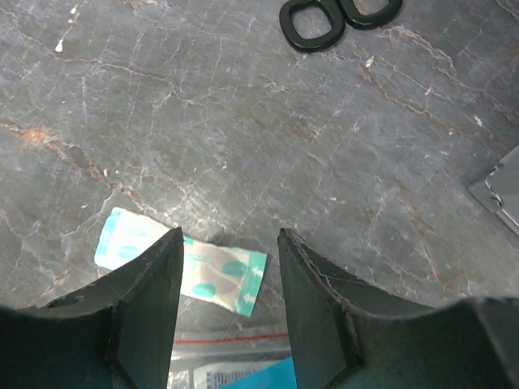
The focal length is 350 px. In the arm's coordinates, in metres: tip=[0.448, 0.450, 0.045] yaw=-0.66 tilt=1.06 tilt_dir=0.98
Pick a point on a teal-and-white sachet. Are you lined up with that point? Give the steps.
Teal-and-white sachet: pixel (222, 269)
Where the gripper would land if it went straight down: (237, 238)
Offset right in the picture ≈ -0.008 m
Offset up in the picture ≈ -0.016 m
Picture right, in the arm's axes = (cos(yaw), sin(yaw)) = (cos(-0.66), sin(-0.66)) = (0.790, -0.613)
Picture up, in the arm's axes = (-sin(yaw), cos(yaw)) = (0.613, 0.790)
Move = offset right × picture right + offset up × picture up = -0.008 × (0.790, -0.613) + (-0.016) × (0.613, 0.790) = (-0.016, -0.008) m
New position = tip + move = (0.448, 0.450) + (-0.016, -0.008) = (0.432, 0.442) m
Distance to move = √((-0.016)² + (-0.008)²) = 0.018 m
Lined up (within 0.02 m)? 0.018 < 0.02, so yes
